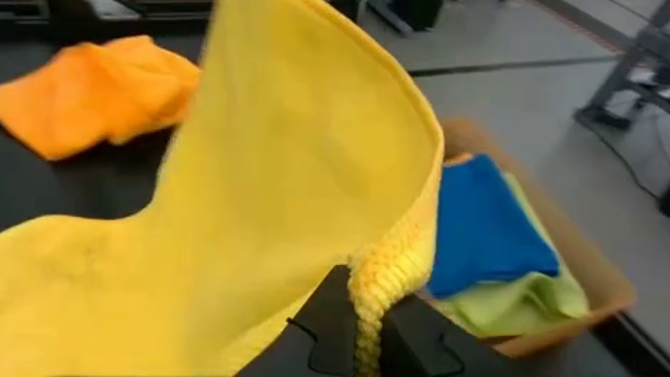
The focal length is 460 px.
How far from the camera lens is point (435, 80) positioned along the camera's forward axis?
8.622 ft

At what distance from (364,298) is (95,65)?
48.4cm

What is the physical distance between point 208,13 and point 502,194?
1.604 ft

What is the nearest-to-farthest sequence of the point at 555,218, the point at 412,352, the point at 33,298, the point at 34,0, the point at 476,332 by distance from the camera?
1. the point at 412,352
2. the point at 33,298
3. the point at 476,332
4. the point at 555,218
5. the point at 34,0

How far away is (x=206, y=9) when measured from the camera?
68.3 cm

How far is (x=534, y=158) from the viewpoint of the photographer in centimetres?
231.3

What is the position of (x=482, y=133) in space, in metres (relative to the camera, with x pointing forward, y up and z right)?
(0.531, 0.061, 0.165)

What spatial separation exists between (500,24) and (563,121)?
1.118m

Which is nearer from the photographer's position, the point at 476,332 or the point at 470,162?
the point at 476,332

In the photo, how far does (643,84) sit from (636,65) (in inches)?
4.52

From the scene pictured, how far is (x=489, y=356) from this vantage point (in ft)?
0.210

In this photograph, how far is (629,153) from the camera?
2.555m

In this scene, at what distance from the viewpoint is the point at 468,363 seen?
61 millimetres

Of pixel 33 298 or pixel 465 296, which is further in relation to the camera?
pixel 465 296

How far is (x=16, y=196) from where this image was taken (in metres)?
0.380

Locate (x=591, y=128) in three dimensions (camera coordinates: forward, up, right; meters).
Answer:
(2.678, 0.338, 1.443)

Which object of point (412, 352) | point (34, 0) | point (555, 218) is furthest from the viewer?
point (34, 0)

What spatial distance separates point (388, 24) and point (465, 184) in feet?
8.919

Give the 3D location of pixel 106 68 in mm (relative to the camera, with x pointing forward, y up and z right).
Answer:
(463, 123, -235)

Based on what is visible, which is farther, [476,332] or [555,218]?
[555,218]

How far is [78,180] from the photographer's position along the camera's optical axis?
1.342 feet

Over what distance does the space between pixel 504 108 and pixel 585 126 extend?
1.631 ft

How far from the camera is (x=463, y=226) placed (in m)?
0.421
